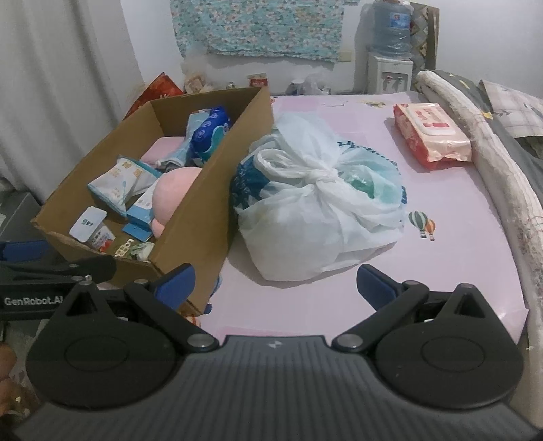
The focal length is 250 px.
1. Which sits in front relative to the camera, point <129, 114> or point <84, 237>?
Point <84, 237>.
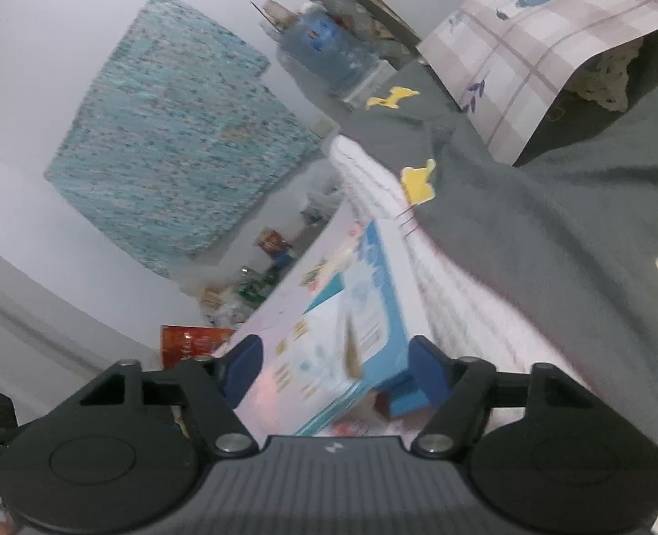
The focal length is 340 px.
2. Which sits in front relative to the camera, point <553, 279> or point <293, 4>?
Point <553, 279>.
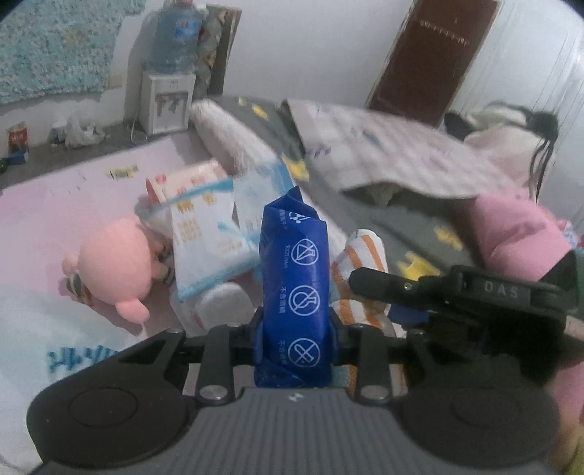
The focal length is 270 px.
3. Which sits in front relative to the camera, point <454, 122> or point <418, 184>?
Point <418, 184>.
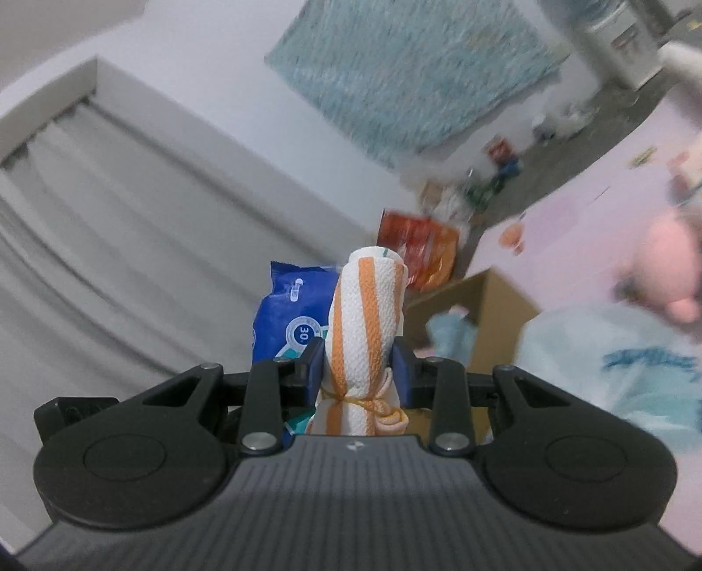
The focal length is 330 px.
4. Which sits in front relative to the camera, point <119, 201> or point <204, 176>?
Point <119, 201>.
